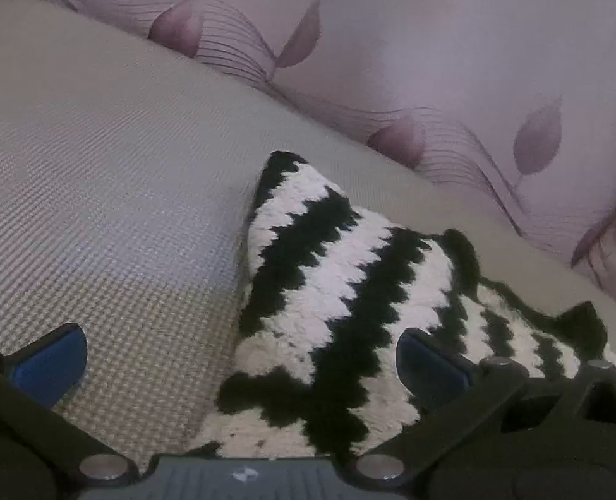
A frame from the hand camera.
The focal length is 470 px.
<question>Distance from camera: which is greater, point (94, 107) or the striped knit at (332, 296)?</question>
<answer>point (94, 107)</answer>
<question>How far into the scene is point (139, 192), counting from the camera, in centimeters? Digits only.</question>
<answer>22.5</answer>
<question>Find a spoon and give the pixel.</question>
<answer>No spoon visible.</answer>
